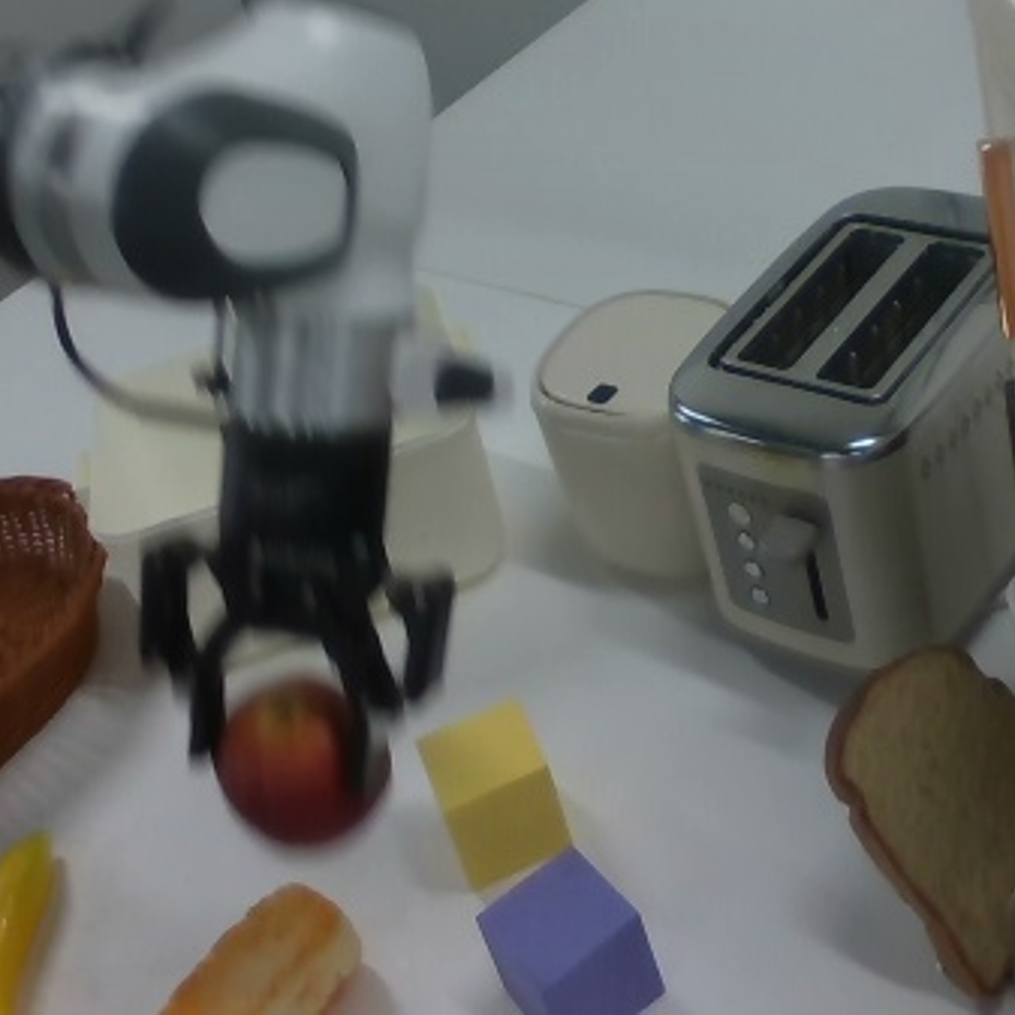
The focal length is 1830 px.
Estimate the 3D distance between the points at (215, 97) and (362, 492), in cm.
19.5
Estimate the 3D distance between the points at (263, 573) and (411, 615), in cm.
7.1
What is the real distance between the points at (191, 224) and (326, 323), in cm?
9.9
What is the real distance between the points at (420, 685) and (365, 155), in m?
0.234
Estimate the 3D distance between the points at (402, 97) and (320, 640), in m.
0.241
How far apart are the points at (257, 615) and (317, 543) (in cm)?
5.9
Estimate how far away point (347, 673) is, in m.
0.805
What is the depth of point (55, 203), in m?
0.697
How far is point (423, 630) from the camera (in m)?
0.799
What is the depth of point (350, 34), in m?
0.753
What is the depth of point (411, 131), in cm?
77.8
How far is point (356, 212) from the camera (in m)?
0.761
